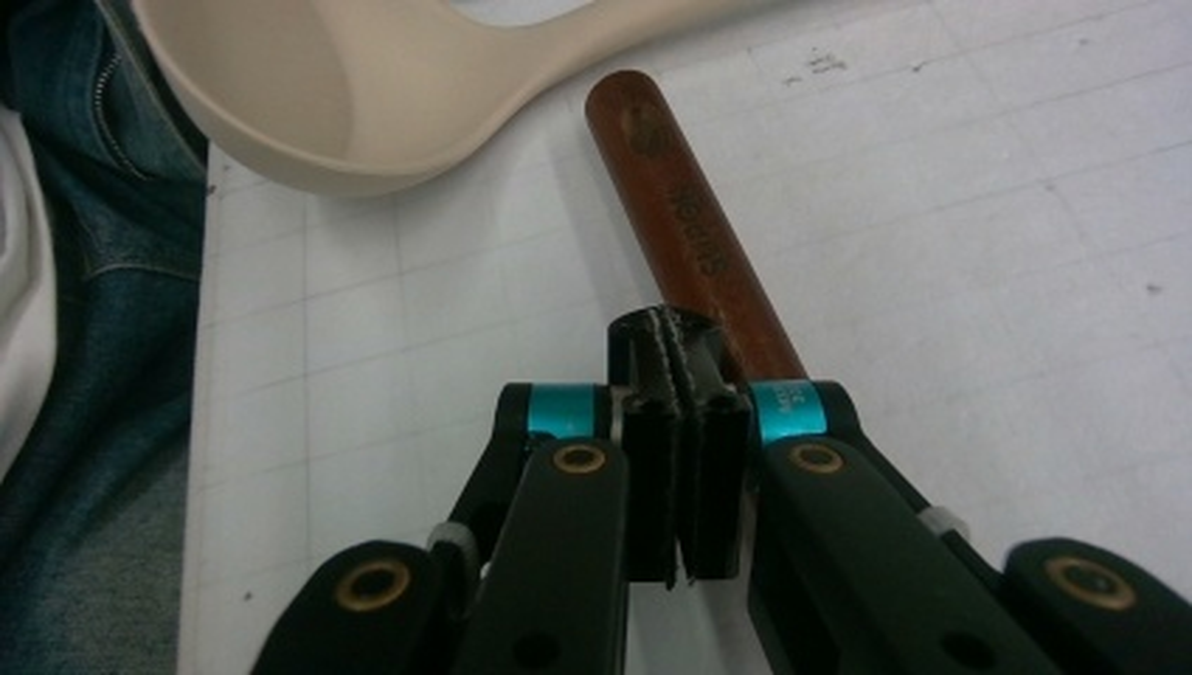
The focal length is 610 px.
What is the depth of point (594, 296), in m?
0.133
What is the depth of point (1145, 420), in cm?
10.8
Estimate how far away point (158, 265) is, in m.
0.249
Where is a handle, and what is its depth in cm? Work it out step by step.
Location: (690, 212)
Endpoints: (645, 258), (725, 217)
Apparent span = sqrt((725 - 645)^2 + (258 - 217)^2) = 90 px
Actual span ≈ 1.8 cm
Depth = focal length * actual span / apparent span = 610 * 1.8 / 90 = 12.2 cm
